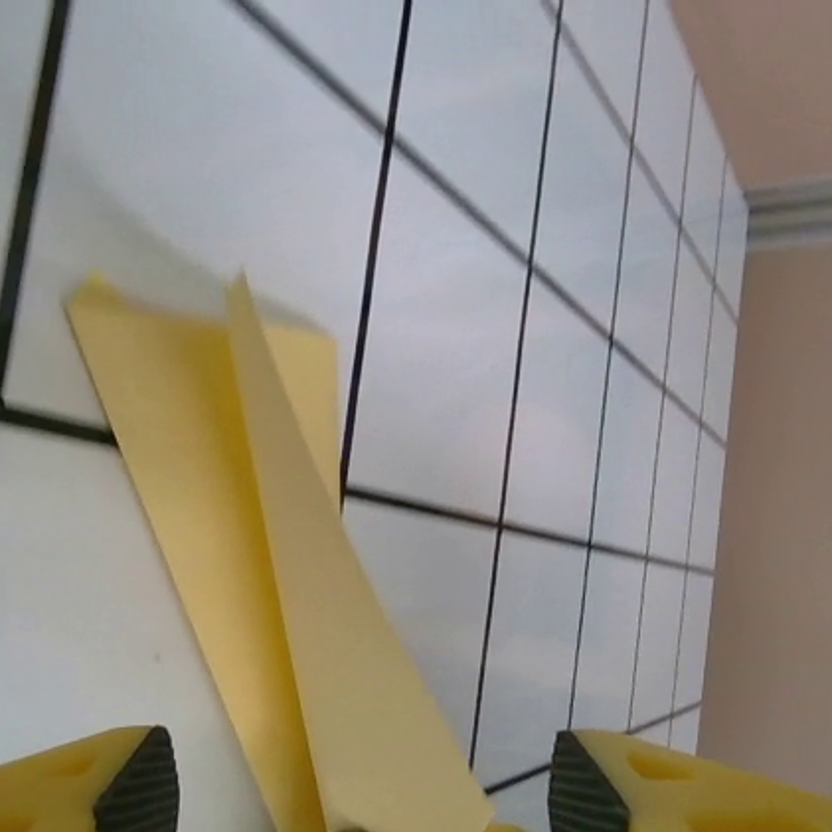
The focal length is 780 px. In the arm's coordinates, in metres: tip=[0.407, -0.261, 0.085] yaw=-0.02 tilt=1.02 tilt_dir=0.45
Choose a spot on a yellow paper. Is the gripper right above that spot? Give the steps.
Yellow paper: at (398, 781)
Spot straight below the gripper: (12, 660)
Offset right in the image ≈ 0.055 m
Offset up in the image ≈ -0.030 m
Image right, in the arm's axes = (cos(yaw), sin(yaw)) = (cos(-0.02), sin(-0.02)) = (1.000, -0.020)
Image up, in the arm's axes = (-sin(yaw), cos(yaw)) = (0.020, 1.000)
Move = offset right × image right + offset up × image up = 0.055 × (1.000, -0.020) + (-0.030) × (0.020, 1.000) = (0.054, -0.031) m
Goal = tip + move = (0.407, -0.261) + (0.054, -0.031) = (0.461, -0.292) m
Length of the move = √(0.054² + (-0.031)²) = 0.062 m
Lined up (within 0.02 m)? 0.062 ≥ 0.02, so no
